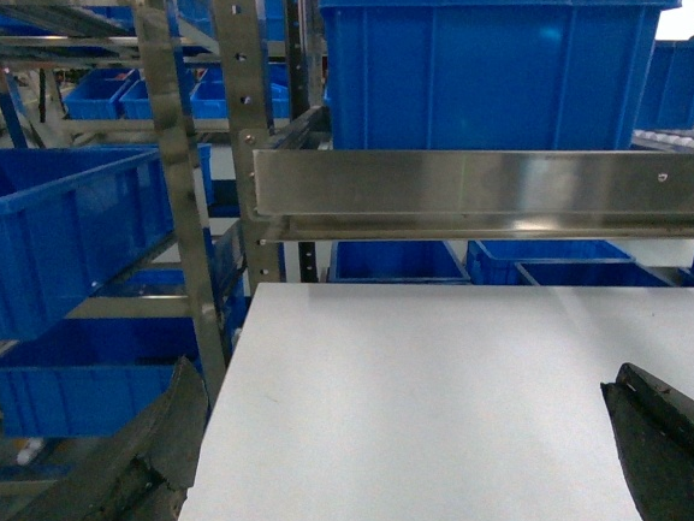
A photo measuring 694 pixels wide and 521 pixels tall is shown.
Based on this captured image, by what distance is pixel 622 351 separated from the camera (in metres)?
0.498

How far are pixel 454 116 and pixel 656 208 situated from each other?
25.0 cm

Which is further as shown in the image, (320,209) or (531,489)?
(320,209)

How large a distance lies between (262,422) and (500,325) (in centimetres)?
28.3

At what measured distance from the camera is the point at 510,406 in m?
0.434

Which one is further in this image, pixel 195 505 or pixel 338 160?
pixel 338 160

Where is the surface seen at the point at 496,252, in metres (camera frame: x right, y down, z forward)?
(0.461, -0.025, 1.484)

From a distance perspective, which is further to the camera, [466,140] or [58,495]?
[466,140]

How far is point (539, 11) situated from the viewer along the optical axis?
0.467 meters

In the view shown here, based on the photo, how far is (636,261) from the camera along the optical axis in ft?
4.225

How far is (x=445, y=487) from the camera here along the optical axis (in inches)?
14.24

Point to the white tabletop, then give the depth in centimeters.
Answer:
(452,390), 45.5 centimeters

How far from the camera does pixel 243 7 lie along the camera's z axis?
56.4 cm

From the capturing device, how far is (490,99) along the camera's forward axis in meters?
0.501

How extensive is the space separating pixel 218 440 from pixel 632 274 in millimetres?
1239

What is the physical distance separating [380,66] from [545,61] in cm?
16.5

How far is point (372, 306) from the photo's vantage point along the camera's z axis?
58.4 cm

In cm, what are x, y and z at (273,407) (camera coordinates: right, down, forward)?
(-6.6, 13.5, 44.2)
